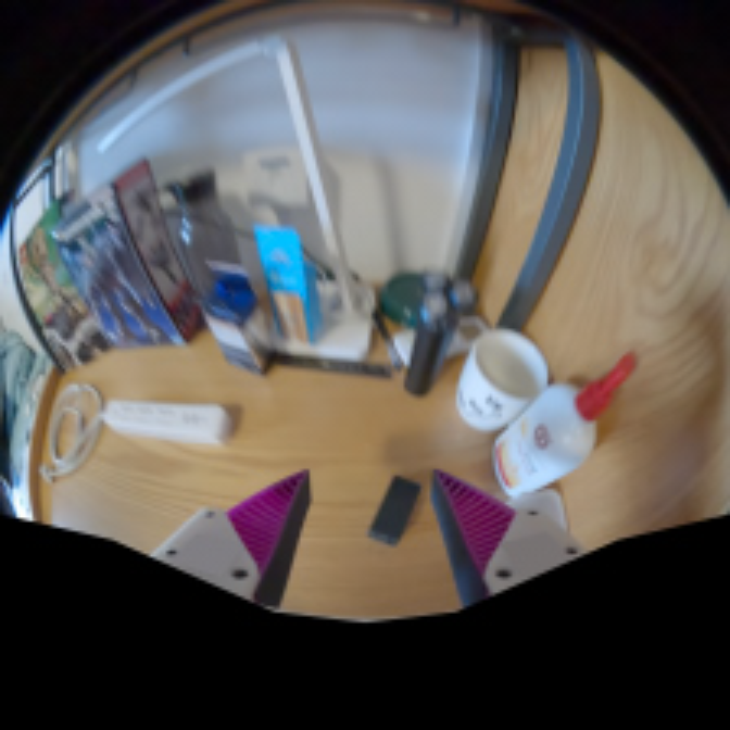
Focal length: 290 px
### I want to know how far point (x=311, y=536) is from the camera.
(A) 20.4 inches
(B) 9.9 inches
(B)

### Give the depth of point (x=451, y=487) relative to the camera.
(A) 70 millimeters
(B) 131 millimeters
(B)

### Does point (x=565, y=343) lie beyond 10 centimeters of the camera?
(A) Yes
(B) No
(A)

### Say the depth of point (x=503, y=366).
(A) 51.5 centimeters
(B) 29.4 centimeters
(B)

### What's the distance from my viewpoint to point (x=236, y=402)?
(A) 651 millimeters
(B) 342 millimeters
(B)

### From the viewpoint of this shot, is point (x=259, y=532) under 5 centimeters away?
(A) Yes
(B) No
(B)

